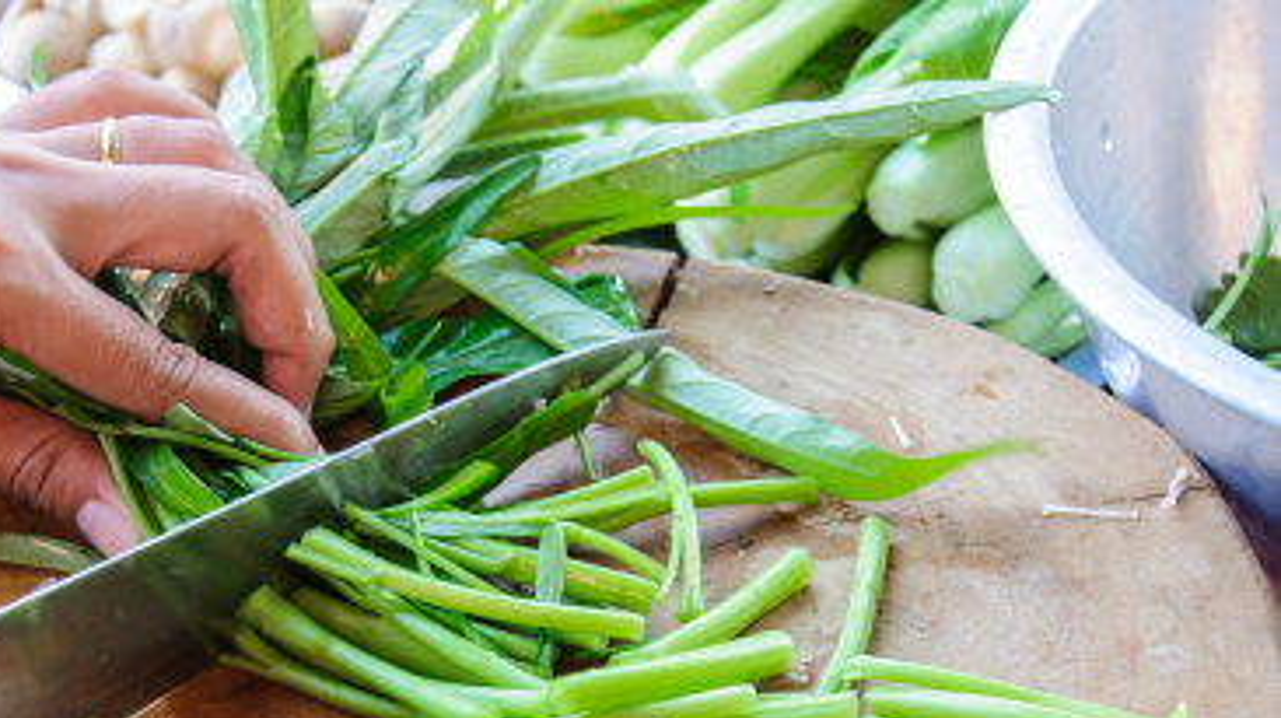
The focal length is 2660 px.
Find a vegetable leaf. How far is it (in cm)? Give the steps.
Location: (733, 152)
Edges: (488, 229), (1041, 89)
Apparent size = sqrt((1041 - 488)^2 + (229 - 89)^2) = 570 px
Actual size ≈ 14.8 cm
Distance = focal length * actual size / apparent size = 2660 * 14.8 / 570 = 69.1 cm
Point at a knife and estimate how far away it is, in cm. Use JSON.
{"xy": [127, 625], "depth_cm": 58.3}
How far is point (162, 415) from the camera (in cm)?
62.3
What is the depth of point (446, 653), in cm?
58.7
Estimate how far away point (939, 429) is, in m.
0.660
